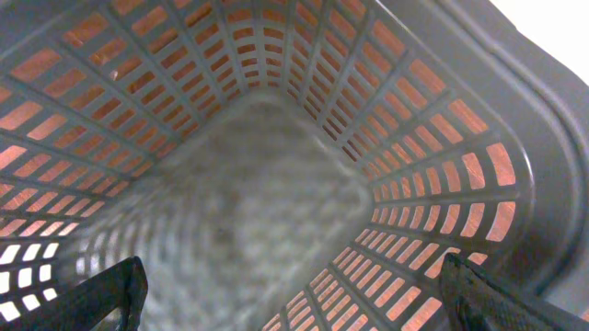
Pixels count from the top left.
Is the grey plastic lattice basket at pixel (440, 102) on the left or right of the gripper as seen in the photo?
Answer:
Right.
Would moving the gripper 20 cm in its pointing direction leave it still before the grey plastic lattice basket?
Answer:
Nope.
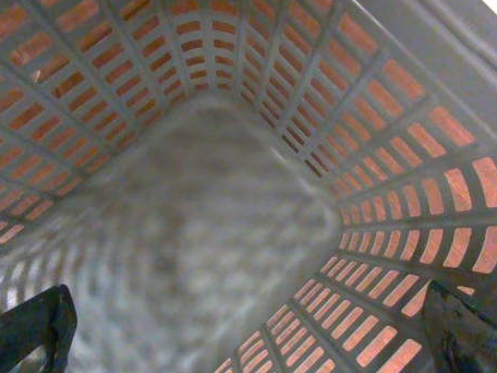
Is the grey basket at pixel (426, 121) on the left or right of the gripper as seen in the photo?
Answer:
Right.
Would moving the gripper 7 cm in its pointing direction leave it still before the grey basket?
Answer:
Yep.
